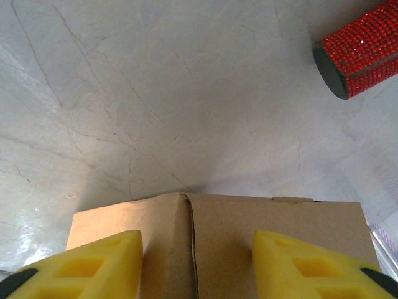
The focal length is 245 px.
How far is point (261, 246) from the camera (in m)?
0.079
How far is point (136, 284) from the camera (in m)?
0.082
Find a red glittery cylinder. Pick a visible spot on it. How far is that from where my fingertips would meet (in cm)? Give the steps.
Where the fingertips would meet: pixel (197, 242), depth ~ 9.3 cm
Red glittery cylinder: pixel (357, 56), depth ~ 12.6 cm
Ahead = object depth - fingertip depth = 12.6 - 9.3 = 3.3 cm
Right of the fingertips ~ 8.4 cm
Down from the fingertips ~ -8.4 cm
Distance = sqrt(ahead**2 + right**2 + down**2) = sqrt(3.3**2 + 8.4**2 + (-8.4)**2) = 12.3 cm
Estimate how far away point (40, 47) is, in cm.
11.4
